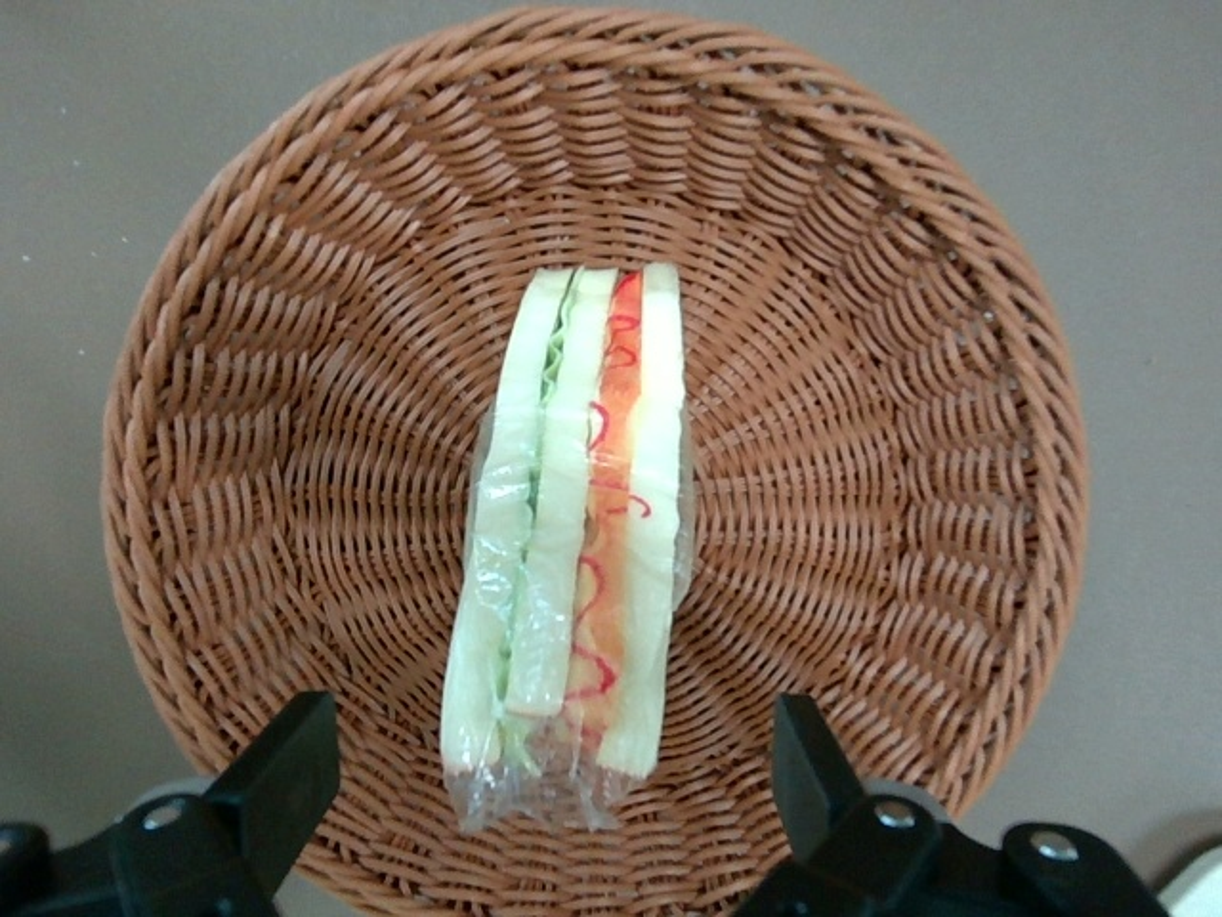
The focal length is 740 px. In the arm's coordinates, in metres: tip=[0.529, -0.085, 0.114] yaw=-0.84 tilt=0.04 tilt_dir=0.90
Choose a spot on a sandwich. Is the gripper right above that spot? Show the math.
Sandwich: pixel (568, 541)
Spot straight below the gripper: (561, 705)
Error right in the image: about 0.002 m
Error up in the image: about 0.035 m
Image right, in the arm's axes = (cos(yaw), sin(yaw)) = (cos(-0.84), sin(-0.84)) = (0.667, -0.745)
Image up, in the arm's axes = (-sin(yaw), cos(yaw)) = (0.745, 0.667)
Move = error right * image right + error up * image up = 0.002 * (0.667, -0.745) + 0.035 * (0.745, 0.667) = (0.027, 0.022) m
Target = tip + move = (0.529, -0.085) + (0.027, 0.022) = (0.556, -0.063) m
Length of the move = sqrt(0.027^2 + 0.022^2) = 0.035 m
Lined up (within 0.02 m)? 0.035 >= 0.02, so no
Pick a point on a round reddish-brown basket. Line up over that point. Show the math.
Round reddish-brown basket: pixel (230, 438)
Spot straight below the gripper: (561, 705)
Error right in the image: about -0.115 m
Error up in the image: about 0.053 m
Image right, in the arm's axes = (cos(yaw), sin(yaw)) = (cos(-0.84), sin(-0.84)) = (0.667, -0.745)
Image up, in the arm's axes = (-sin(yaw), cos(yaw)) = (0.745, 0.667)
Move = error right * image right + error up * image up = -0.115 * (0.667, -0.745) + 0.053 * (0.745, 0.667) = (-0.037, 0.121) m
Target = tip + move = (0.529, -0.085) + (-0.037, 0.121) = (0.492, 0.036) m
Length of the move = sqrt((-0.037)^2 + 0.121^2) = 0.127 m
Lined up before moving (within 0.02 m)? 0.127 >= 0.02, so no
